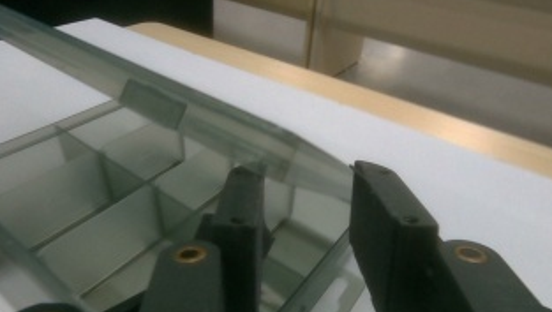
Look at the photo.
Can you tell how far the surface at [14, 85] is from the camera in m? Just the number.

0.370

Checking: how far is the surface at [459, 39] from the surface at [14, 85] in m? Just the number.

1.483

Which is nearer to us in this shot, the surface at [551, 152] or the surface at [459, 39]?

surface at [551, 152]

